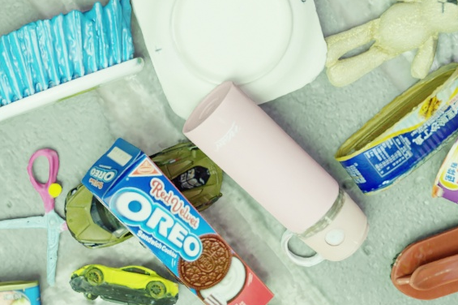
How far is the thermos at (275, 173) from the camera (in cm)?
70.3
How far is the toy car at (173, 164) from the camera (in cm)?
70.5
